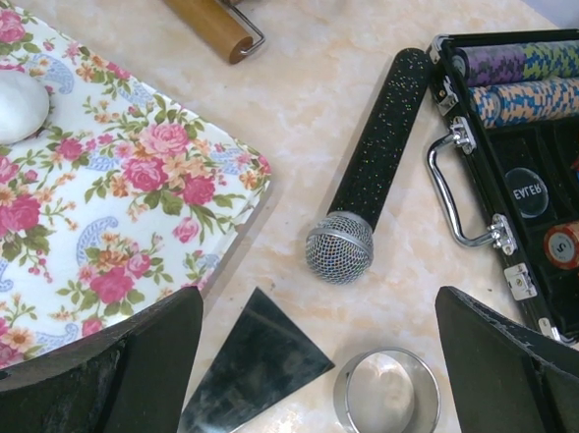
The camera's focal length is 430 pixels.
<question>Seen from in front of a backlit sign showing this photo, does the microphone appear to the left or right of the dough ball? Answer in JSON.</question>
<answer>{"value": "right"}</answer>
<question>Sweeping the microphone away from the wooden roller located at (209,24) means moving it which way in the image, right or left? Answer in JSON.</question>
<answer>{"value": "right"}</answer>
<question>In a top-to-bottom list of what's in the photo, would the wooden roller be placed ahead of the dough ball? Answer in JSON.</question>
<answer>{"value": "yes"}</answer>
<question>If this photo were flipped horizontally, left to right, would the dough ball be on the right or left side of the wooden roller? Answer in JSON.</question>
<answer>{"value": "right"}</answer>
